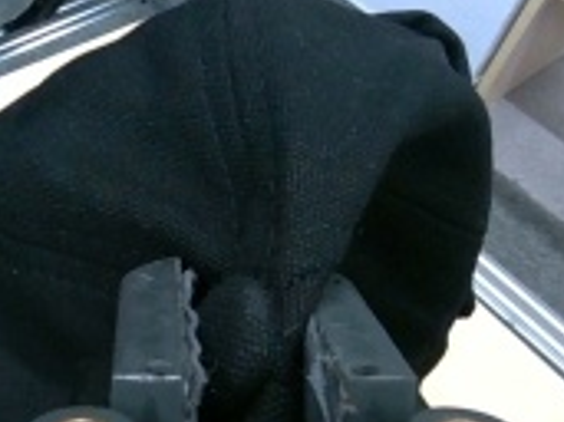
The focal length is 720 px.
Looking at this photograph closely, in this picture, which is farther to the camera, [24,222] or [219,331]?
[24,222]

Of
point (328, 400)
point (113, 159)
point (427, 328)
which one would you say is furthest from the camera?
point (427, 328)

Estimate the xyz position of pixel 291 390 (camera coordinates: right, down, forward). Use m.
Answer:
(0.001, 0.023, 0.091)

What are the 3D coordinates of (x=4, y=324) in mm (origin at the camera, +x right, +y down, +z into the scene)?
(-50, 20, 123)

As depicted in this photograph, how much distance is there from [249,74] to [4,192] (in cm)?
4.6

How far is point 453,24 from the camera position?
5.245ft

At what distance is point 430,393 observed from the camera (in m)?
0.526

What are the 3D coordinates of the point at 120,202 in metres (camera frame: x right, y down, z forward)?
(-0.025, -0.001, 0.108)

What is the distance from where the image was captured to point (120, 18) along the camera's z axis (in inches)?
65.77

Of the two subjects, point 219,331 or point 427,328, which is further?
point 427,328

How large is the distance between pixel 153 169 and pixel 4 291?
0.038 m

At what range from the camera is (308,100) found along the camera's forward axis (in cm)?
10.9

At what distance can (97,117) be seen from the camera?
120 mm

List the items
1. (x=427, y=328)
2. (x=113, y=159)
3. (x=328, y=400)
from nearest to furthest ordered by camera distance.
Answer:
(x=328, y=400)
(x=113, y=159)
(x=427, y=328)

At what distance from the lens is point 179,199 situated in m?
0.106

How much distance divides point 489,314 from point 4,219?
51.6 cm

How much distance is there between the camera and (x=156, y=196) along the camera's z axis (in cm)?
10.7

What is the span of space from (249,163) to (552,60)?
1915 millimetres

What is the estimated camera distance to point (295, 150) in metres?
0.101

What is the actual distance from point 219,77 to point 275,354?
4.6 centimetres

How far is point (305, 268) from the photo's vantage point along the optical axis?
94mm

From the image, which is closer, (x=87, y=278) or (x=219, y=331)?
(x=219, y=331)
